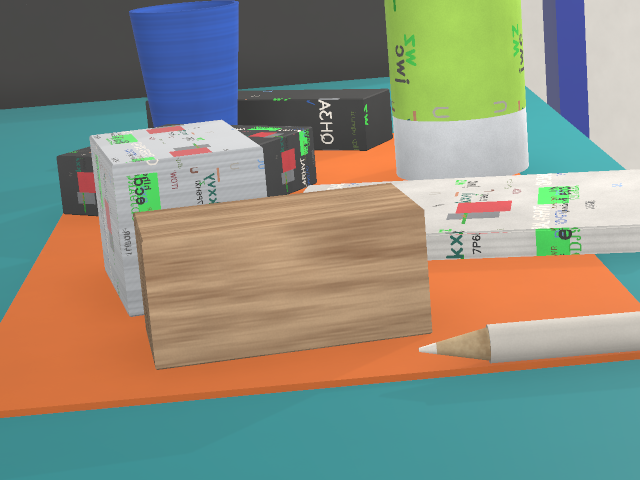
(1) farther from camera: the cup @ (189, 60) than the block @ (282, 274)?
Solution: Yep.
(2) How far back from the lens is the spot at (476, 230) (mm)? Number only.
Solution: 773
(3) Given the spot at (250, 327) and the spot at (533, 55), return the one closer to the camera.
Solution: spot at (250, 327)
